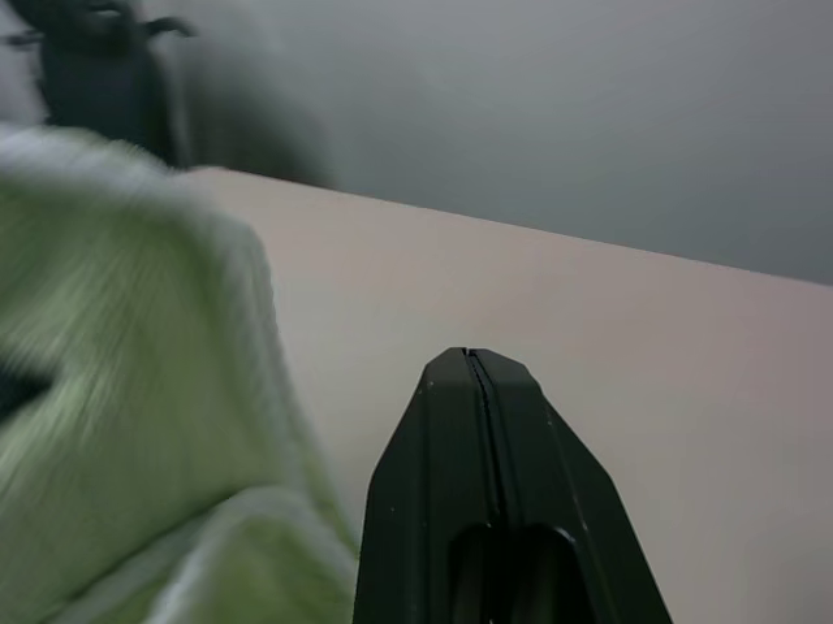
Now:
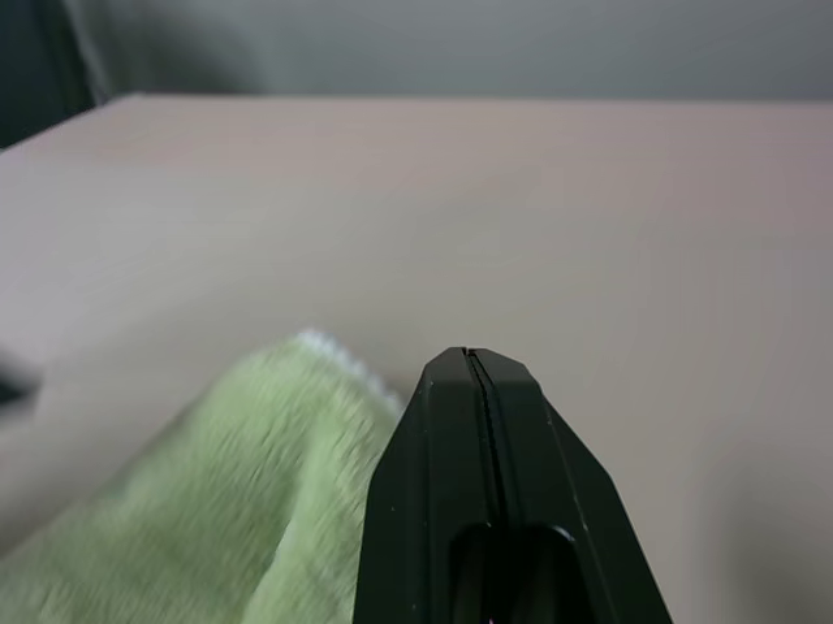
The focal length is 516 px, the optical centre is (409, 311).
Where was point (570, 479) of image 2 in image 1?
on the gripper
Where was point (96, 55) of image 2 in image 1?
[185, 127]
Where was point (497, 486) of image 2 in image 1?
on the gripper
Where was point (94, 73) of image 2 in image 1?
[179, 142]
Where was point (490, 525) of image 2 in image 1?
on the gripper
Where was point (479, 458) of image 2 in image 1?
on the gripper
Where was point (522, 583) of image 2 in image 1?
on the gripper
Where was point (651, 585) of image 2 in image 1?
on the gripper
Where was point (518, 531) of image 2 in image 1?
on the gripper
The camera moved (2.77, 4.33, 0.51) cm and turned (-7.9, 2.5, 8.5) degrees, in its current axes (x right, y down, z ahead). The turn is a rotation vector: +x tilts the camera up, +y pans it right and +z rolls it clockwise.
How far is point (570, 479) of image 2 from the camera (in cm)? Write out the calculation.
Same point in image 1: it moves with the camera, so can't triangulate
Estimated depth: about 6.3 cm
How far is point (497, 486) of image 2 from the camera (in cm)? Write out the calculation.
Same point in image 1: it moves with the camera, so can't triangulate
Estimated depth: about 6.3 cm
